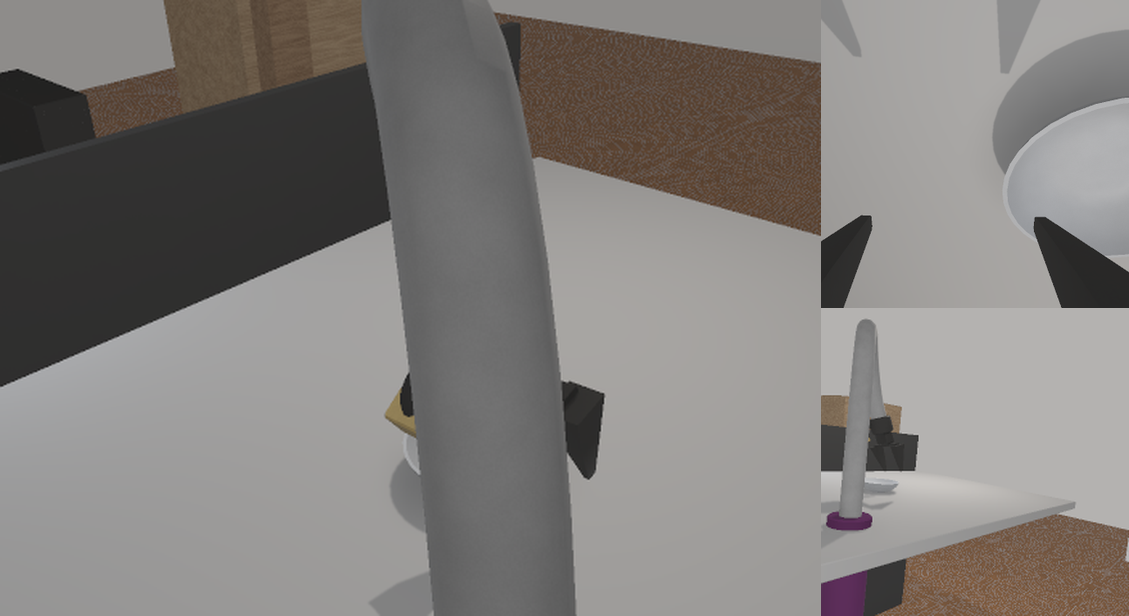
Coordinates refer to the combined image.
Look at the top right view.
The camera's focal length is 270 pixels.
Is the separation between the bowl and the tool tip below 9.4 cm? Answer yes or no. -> No.
